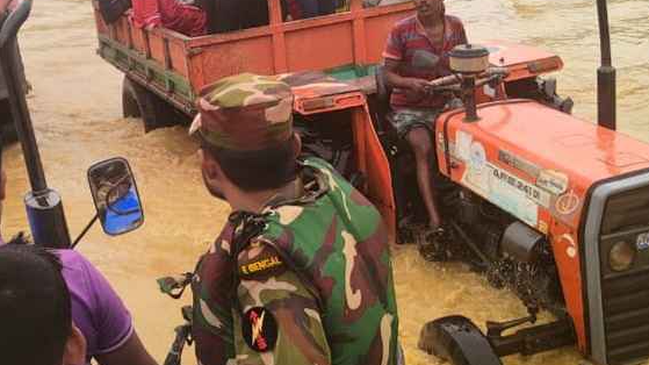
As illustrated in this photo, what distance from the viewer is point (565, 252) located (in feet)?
15.5

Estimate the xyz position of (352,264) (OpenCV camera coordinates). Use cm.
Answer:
(6, 19, 219)

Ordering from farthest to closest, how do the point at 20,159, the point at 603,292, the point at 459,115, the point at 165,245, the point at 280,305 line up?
the point at 20,159, the point at 165,245, the point at 459,115, the point at 603,292, the point at 280,305

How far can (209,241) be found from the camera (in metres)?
7.01

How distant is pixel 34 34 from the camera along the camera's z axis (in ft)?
58.4

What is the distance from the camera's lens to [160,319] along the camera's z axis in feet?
20.1

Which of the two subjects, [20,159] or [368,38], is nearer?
[368,38]

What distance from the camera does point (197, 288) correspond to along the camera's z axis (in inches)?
90.1

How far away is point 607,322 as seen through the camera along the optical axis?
4685 mm

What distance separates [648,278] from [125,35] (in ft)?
21.6

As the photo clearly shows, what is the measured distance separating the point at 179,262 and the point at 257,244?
495 centimetres

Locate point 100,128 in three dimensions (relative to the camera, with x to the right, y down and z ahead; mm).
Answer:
(-2597, -627, 10911)

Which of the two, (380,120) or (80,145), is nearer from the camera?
(380,120)

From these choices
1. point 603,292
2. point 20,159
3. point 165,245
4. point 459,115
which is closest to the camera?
point 603,292

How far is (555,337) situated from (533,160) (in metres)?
0.90

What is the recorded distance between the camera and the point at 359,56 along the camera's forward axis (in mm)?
7858

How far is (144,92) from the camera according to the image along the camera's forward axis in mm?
9964

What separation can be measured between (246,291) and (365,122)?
13.9 feet

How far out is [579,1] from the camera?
53.2ft

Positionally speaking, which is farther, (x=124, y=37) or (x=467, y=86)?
(x=124, y=37)

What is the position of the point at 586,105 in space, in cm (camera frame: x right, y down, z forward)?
(268, -78, 1028)

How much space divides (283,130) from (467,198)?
11.7ft

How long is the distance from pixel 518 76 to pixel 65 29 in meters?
13.3
